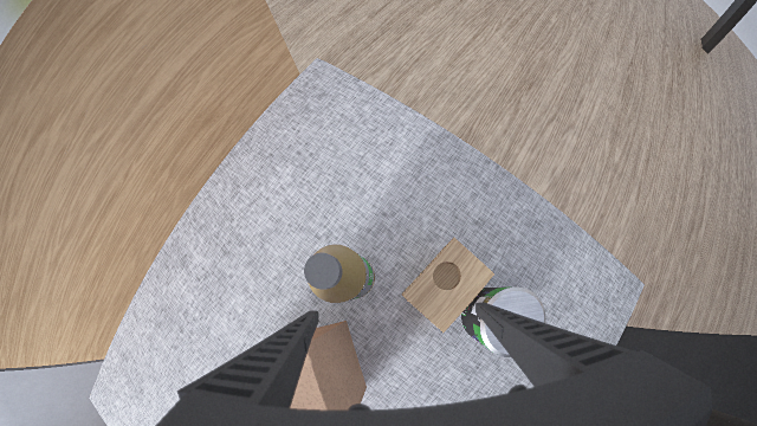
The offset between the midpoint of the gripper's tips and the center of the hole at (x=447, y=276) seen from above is 5.6cm.
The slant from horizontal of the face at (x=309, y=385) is 0°.
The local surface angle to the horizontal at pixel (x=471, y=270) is 0°.
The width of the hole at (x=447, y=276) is 3.2cm.
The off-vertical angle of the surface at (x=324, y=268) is 90°.
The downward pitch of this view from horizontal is 76°.
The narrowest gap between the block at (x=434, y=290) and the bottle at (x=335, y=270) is 3.9cm.
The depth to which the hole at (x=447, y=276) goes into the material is 1.7cm.
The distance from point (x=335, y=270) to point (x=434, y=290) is 13.0cm.
